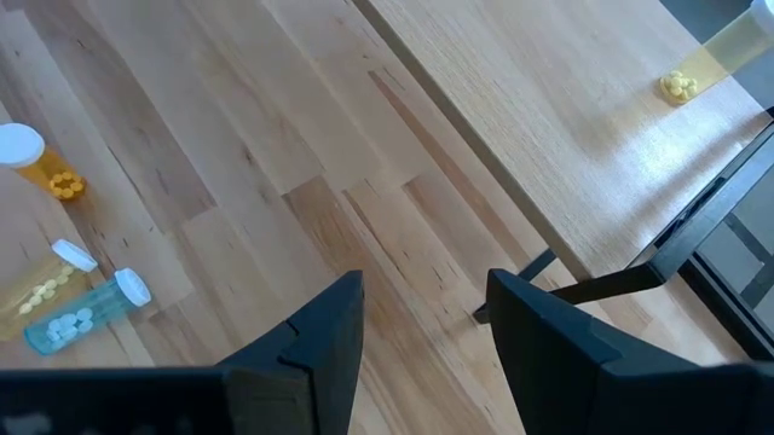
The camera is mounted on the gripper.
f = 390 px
The side offset from the fingertips to the pale yellow bottle at pixel [48, 284] works out to 24.2 centimeters to the left.
The side-to-side move that centers the gripper on the teal bottle at pixel [85, 317] is 21.3 centimeters to the left.
The range from the camera to the orange bottle at pixel [35, 158] is 23.0 centimeters.
The planar move that aligns the end effector with the yellow-tinted bottle at pixel [714, 61] is 16.9 centimeters to the right and 6.2 centimeters up.
The horizontal offset in the image from the tool tip to the orange bottle at pixel [35, 158] is 22.5 centimeters to the left.
The along-axis distance from the fingertips to the yellow-tinted bottle at pixel [714, 61] works out to 14.1 centimeters.
To bring the jaws onto the teal bottle at pixel [85, 317] vertically in the wrist view, the gripper should travel 9.3 centimeters down.
